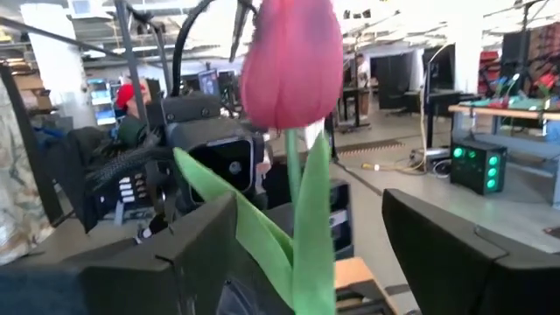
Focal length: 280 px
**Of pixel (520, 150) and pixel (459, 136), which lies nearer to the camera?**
pixel (520, 150)

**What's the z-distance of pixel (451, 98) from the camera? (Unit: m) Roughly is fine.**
3.4 m

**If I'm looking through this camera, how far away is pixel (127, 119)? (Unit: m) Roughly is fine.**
2.1 m

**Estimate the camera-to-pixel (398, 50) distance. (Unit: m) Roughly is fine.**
5.4 m

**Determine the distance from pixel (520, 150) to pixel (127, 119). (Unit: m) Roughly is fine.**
3.5 m

